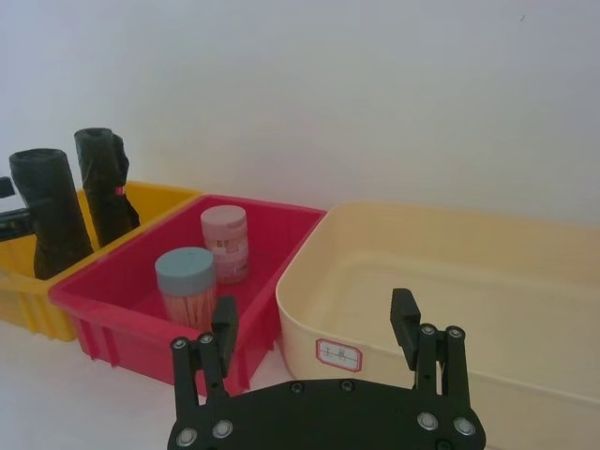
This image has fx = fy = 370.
1. From the camera's point of view, is the spot at pixel x=4, y=292 or the spot at pixel x=354, y=45 farther away?
The spot at pixel x=354, y=45
2. From the camera's point of view, is the spot at pixel x=227, y=354 or the spot at pixel x=15, y=111 farther away?
The spot at pixel x=15, y=111
3. From the camera's point of view, is the spot at pixel x=181, y=48 or the spot at pixel x=372, y=388 farther away?
The spot at pixel x=181, y=48
4. From where this photo was taken, how far away is the spot at pixel x=390, y=135?
Roughly 46.4 cm
